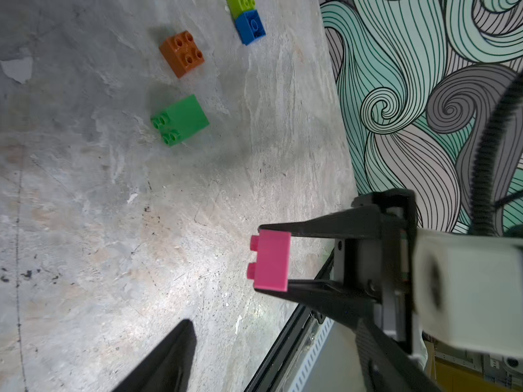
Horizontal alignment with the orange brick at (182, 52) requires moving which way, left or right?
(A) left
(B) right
A

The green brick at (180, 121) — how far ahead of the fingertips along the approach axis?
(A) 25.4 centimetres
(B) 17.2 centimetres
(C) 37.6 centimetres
B

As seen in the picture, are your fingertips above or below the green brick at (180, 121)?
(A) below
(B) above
A

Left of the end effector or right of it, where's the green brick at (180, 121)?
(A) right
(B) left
B

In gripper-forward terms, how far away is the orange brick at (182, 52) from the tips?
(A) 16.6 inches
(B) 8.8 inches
B

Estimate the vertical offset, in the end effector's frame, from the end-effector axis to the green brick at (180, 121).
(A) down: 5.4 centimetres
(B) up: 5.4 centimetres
B

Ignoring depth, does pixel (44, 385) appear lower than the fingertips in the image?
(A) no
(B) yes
B

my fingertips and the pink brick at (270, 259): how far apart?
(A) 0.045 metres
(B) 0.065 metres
A

